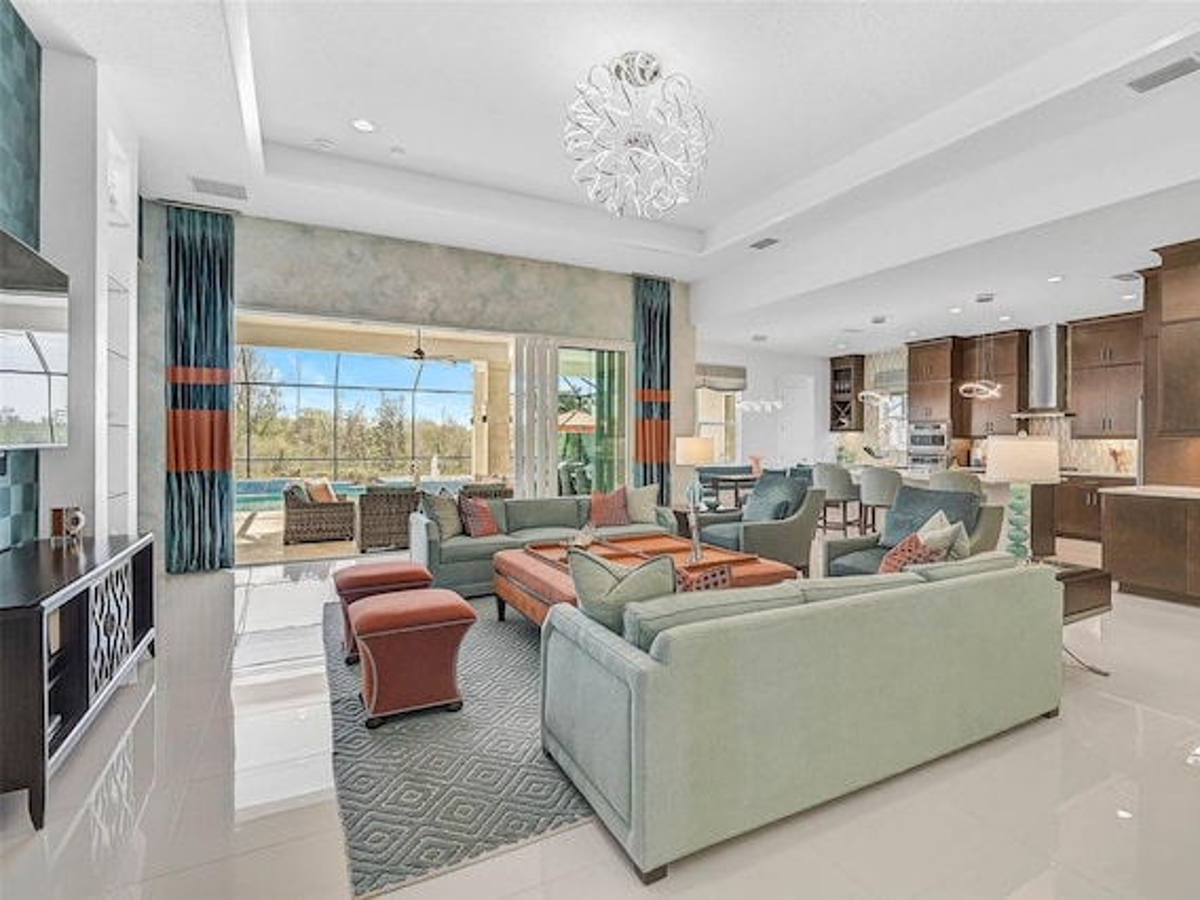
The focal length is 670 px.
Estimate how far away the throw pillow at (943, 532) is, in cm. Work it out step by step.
Opposite edges: (916, 535), (969, 535)
Real span ≈ 27.0 cm
Apparent span = 969 − 916 = 53 px
Depth = focal length × real span / apparent span = 670 × 27.0 / 53 = 341.3 cm
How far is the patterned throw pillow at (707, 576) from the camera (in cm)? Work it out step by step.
Opposite edges: (676, 580), (732, 575)
Real span ≈ 25.1 cm
Apparent span = √((732 − 676)² + (580 − 575)²) = 56 px
Depth = focal length × real span / apparent span = 670 × 25.1 / 56 = 300.3 cm
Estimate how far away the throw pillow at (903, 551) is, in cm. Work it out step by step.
Opposite edges: (878, 570), (934, 552)
Real span ≈ 30.3 cm
Apparent span = √((934 − 878)² + (570 − 552)²) = 59 px
Depth = focal length × real span / apparent span = 670 × 30.3 / 59 = 344.1 cm
